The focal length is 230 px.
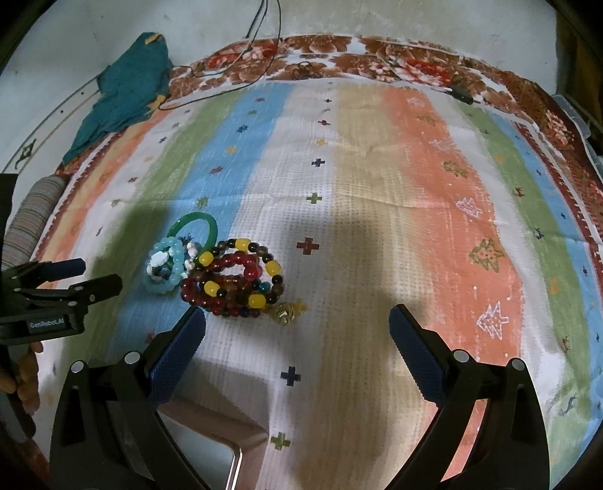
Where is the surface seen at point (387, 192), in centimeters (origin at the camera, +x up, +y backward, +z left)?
(6.0, -24.0, -9.6)

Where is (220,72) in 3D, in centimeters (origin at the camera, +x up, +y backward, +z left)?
(56.3, -56.5, 26.1)

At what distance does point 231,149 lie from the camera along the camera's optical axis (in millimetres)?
324

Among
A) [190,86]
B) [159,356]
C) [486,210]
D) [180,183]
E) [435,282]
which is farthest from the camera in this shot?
[190,86]

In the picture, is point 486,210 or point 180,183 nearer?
point 486,210

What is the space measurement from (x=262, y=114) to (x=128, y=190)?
0.278 meters

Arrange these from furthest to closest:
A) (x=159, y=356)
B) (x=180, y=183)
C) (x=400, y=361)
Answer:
1. (x=180, y=183)
2. (x=400, y=361)
3. (x=159, y=356)

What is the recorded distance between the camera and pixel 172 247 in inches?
9.00

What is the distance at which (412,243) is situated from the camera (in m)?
0.204

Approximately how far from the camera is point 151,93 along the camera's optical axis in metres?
0.534

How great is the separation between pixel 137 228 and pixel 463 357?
35.5 centimetres

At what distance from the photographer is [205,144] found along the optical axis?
1.132 ft

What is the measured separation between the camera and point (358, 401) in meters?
0.140

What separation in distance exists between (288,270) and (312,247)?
3.1 centimetres

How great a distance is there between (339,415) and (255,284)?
0.130 metres

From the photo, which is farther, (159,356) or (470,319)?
(470,319)

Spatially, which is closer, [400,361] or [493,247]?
[400,361]

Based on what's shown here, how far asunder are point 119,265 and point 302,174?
0.859 feet

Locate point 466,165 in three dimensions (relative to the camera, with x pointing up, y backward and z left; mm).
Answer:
(118, -261, -242)

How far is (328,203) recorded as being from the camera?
0.238 m

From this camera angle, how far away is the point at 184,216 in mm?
262

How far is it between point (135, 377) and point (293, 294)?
0.490 ft

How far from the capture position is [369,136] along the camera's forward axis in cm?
30.6
